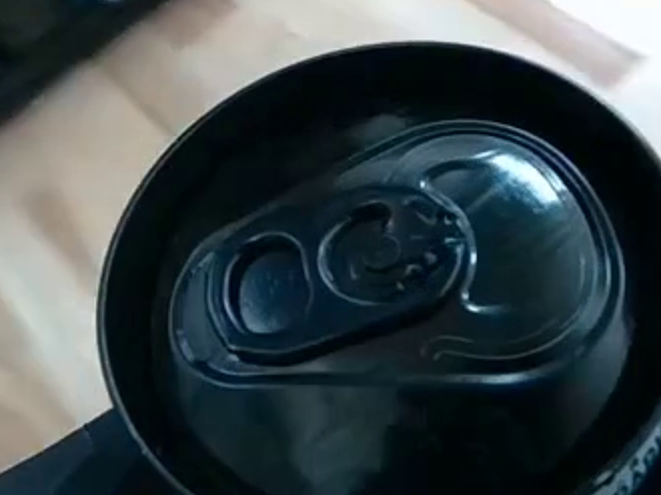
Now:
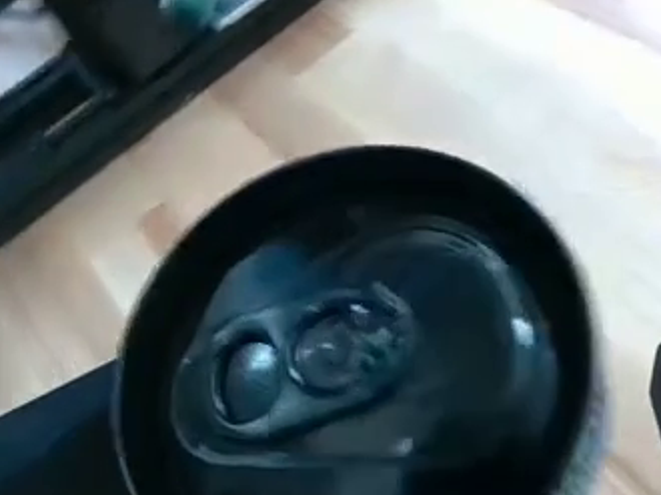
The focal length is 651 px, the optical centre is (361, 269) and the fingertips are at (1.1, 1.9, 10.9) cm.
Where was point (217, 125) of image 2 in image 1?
[102, 98]
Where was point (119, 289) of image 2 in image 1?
[5, 271]
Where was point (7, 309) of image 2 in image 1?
out of view
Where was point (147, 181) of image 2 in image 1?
[30, 157]
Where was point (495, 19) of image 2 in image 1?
out of view
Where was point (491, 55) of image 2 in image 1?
[372, 30]
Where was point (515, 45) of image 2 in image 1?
[395, 20]
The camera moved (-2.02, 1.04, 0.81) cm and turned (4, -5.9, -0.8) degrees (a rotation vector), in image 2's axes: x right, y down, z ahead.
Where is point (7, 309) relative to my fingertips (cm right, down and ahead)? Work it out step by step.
Same point in image 1: out of view, so can't triangulate
Estimated depth ≈ 28.8 cm
Right of the camera = (x - centre x) × depth / focal length = (7 - 361) × 28.8 / 651 = -15.7 cm
Down from the camera = (y - centre y) × depth / focal length = (309 - 269) × 28.8 / 651 = 1.8 cm
Offset = (right, down, depth) - fingertips = (-15.7, 1.8, 28.8) - (1.1, 1.9, 10.9) = (-16.8, -0.1, 17.9) cm
Would the fingertips close on that exact spot? no
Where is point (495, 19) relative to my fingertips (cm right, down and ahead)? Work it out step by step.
Same point in image 1: out of view, so can't triangulate
Estimated depth ≈ 30.2 cm
Right of the camera = (x - centre x) × depth / focal length = (495 - 361) × 30.2 / 651 = 6.2 cm
Down from the camera = (y - centre y) × depth / focal length = (19 - 269) × 30.2 / 651 = -11.6 cm
Offset = (right, down, depth) - fingertips = (6.2, -11.6, 30.2) - (1.1, 1.9, 10.9) = (5.1, -13.5, 19.3) cm
Would the fingertips close on that exact spot? no
